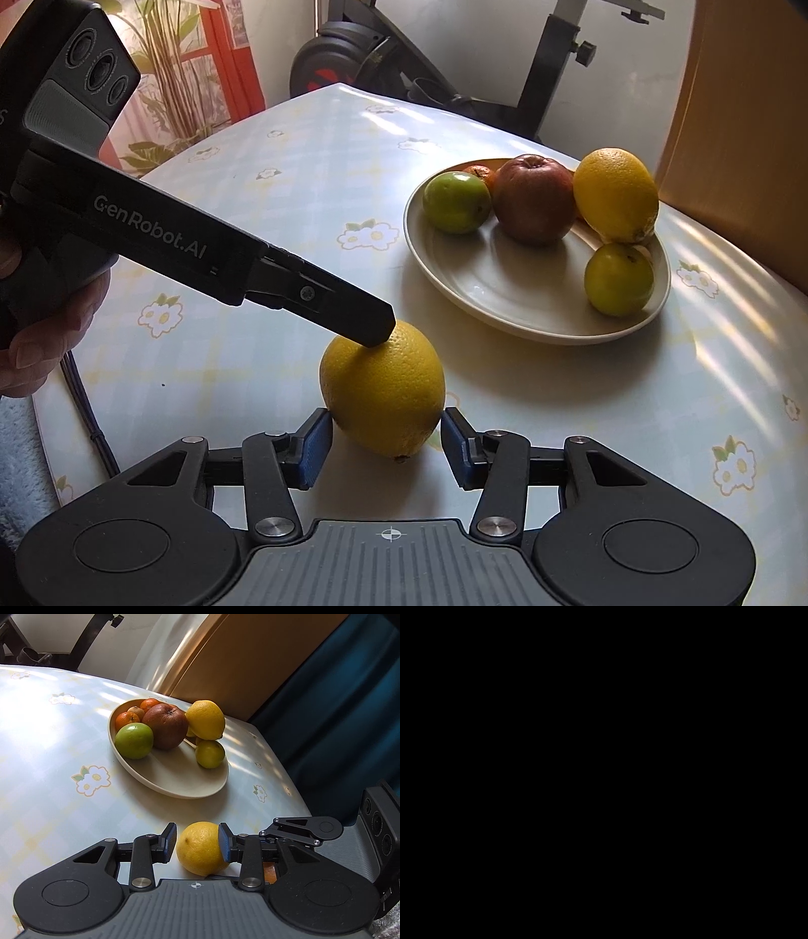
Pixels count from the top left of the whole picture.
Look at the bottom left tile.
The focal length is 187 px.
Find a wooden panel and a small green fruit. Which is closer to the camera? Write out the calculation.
Wooden panel: pixel (238, 664), depth ~ 41.6 cm
Small green fruit: pixel (209, 754), depth ~ 28.3 cm
Comparison: 28.3 < 41.6
Closer to the camera: small green fruit
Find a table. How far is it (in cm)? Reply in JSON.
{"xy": [50, 764], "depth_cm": 16.3}
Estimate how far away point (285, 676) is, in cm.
48.0
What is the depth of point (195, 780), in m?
0.277
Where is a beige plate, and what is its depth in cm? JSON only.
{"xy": [175, 781], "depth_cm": 25.2}
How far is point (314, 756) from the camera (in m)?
0.528
